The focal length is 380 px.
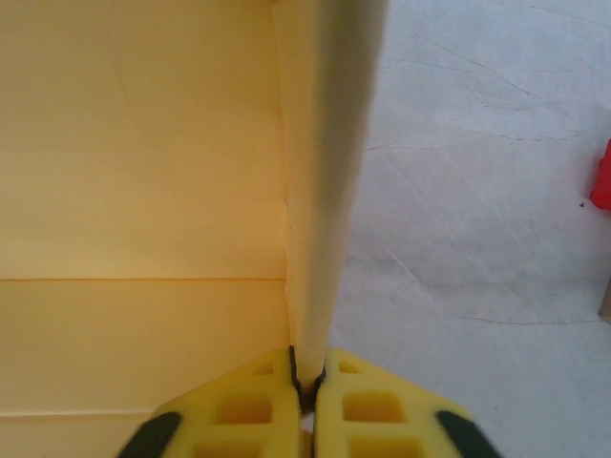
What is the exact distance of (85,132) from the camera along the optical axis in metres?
0.09

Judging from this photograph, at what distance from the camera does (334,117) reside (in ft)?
0.15

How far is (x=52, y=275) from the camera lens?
0.12 m

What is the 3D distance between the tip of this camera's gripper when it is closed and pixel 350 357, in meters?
0.01

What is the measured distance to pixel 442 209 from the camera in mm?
143

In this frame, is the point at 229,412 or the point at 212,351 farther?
the point at 212,351

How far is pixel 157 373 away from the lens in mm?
114

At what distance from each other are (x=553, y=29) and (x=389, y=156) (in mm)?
108

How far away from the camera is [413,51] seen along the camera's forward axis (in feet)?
0.52

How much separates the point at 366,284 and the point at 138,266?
0.08 m

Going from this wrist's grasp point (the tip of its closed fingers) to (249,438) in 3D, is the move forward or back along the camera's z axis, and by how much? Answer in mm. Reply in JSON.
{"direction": "back", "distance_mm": 36}

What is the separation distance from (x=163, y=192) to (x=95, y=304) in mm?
48

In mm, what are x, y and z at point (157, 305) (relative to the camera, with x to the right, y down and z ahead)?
(-46, 24, 120)

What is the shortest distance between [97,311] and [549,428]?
6.12 inches

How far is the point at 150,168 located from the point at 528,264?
0.14 metres

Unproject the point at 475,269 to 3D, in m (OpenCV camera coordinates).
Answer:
(0.065, 0.015, 0.138)

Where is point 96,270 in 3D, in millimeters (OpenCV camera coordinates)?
(-64, 13, 117)

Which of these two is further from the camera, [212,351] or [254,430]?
[212,351]

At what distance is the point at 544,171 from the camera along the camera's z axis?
0.500 feet

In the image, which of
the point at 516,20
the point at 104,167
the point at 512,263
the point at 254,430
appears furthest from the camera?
the point at 516,20

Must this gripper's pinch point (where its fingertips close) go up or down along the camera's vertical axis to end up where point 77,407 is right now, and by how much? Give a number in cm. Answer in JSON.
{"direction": "down", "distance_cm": 1.7}

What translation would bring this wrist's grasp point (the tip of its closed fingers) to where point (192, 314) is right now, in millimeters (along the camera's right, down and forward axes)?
(-36, -8, 27)

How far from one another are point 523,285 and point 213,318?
113mm

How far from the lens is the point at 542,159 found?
0.15m

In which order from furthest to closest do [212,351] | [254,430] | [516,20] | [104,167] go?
1. [516,20]
2. [212,351]
3. [104,167]
4. [254,430]

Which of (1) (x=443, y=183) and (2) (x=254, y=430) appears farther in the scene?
(1) (x=443, y=183)

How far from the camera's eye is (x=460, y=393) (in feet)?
0.42
